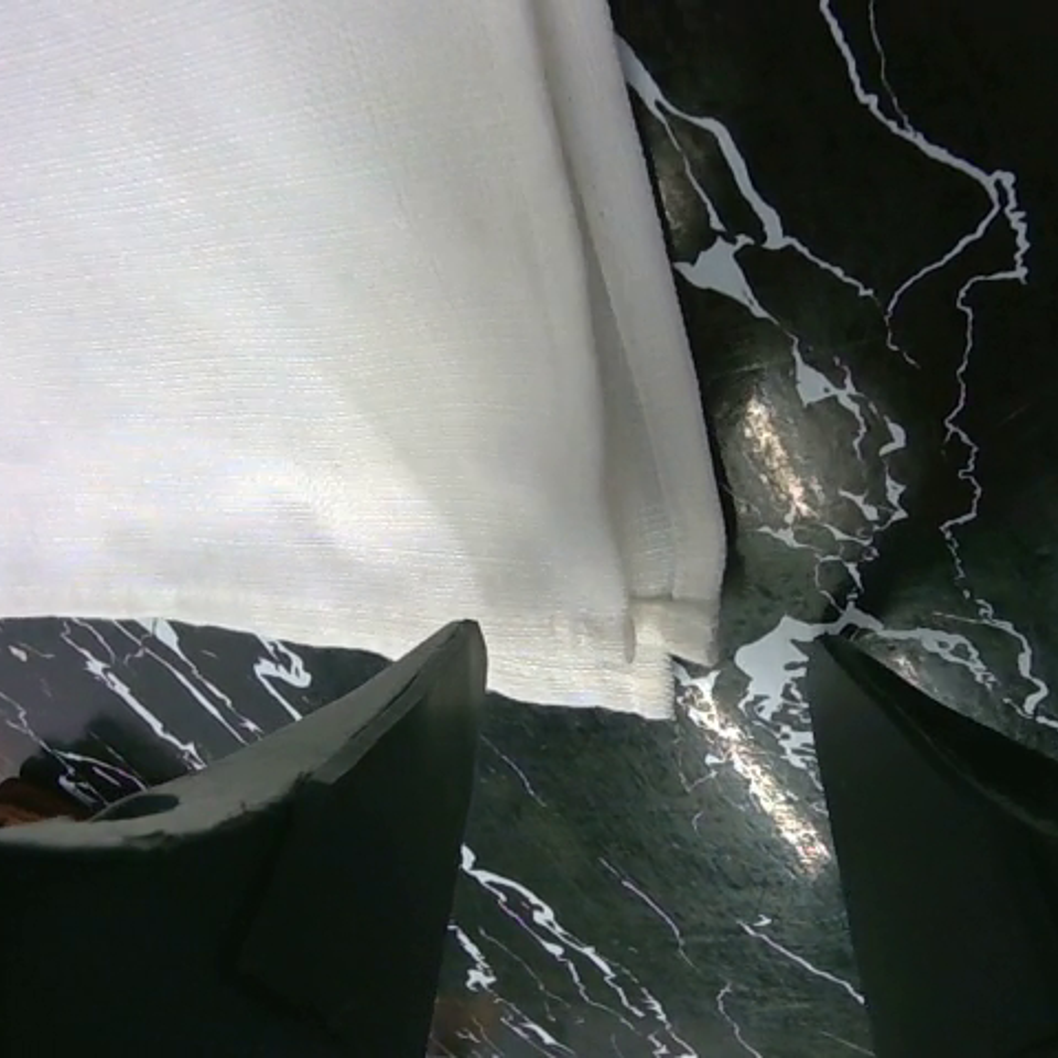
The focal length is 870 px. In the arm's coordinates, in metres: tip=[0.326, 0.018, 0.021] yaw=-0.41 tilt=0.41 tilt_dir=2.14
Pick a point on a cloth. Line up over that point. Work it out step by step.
Cloth: at (314, 353)
Spot straight below the gripper: (660, 607)
Gap right in the picture ≈ -0.061 m
Gap up in the picture ≈ 0.043 m
Picture right, in the arm's axes = (cos(yaw), sin(yaw)) = (cos(-0.41), sin(-0.41)) = (0.917, -0.399)
Picture up, in the arm's axes = (-sin(yaw), cos(yaw)) = (0.399, 0.917)
Move = gap right × picture right + gap up × picture up = -0.061 × (0.917, -0.399) + 0.043 × (0.399, 0.917) = (-0.039, 0.064) m
Target = tip + move = (0.326, 0.018) + (-0.039, 0.064) = (0.287, 0.082) m
Distance to move = √((-0.039)² + 0.064²) = 0.075 m
Lined up already (within 0.02 m)? 0.075 ≥ 0.02, so no
